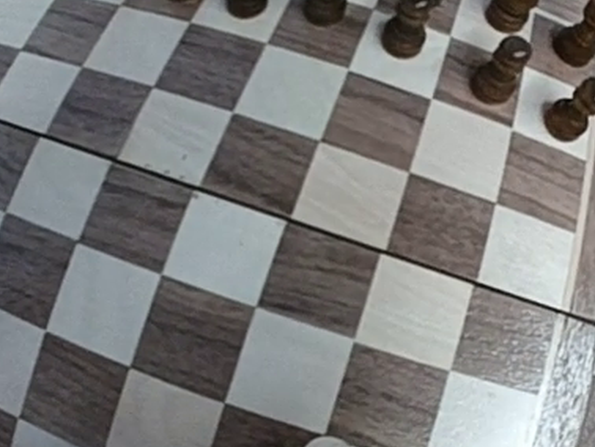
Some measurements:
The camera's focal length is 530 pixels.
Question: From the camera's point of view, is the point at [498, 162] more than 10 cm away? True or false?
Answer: true

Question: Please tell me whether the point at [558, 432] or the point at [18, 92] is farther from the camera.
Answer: the point at [18, 92]

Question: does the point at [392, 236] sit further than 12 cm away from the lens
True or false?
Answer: true

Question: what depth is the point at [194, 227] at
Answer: 16.2 cm

